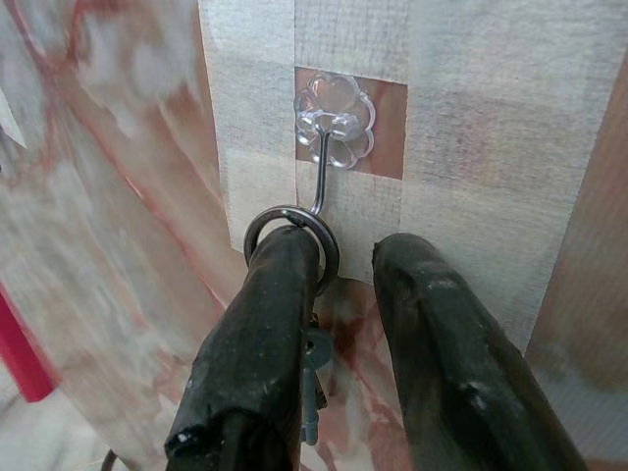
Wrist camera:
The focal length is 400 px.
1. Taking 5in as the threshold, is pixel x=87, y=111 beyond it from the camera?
yes
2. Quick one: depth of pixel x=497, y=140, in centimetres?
8.0cm
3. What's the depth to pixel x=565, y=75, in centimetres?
6.9cm
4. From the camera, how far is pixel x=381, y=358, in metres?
0.129m
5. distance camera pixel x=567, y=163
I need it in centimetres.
7.4cm
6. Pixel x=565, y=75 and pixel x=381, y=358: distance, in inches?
3.7in
